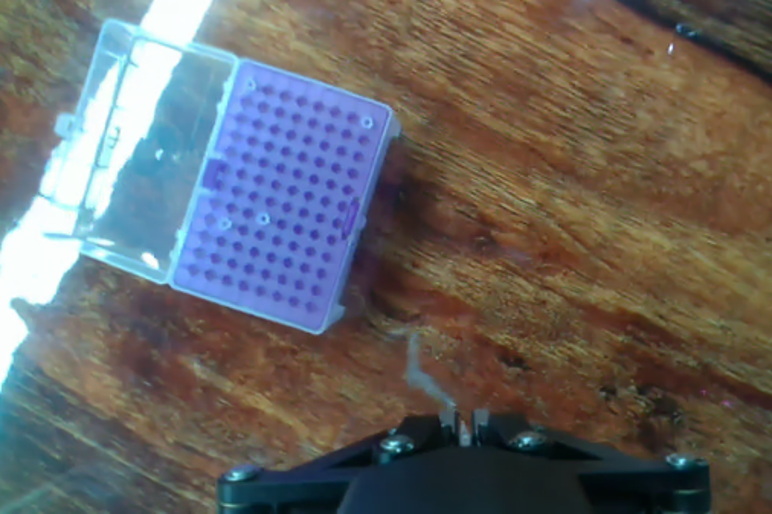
Would the purple hole grid at (276, 218) go between two walls 20 centimeters apart?
Answer:
Yes.
how long is the purple hole grid at (276, 218)
A rough figure will do. Reply in plain English.
Answer:
Physically, the purple hole grid at (276, 218) is about 12 centimeters in length.
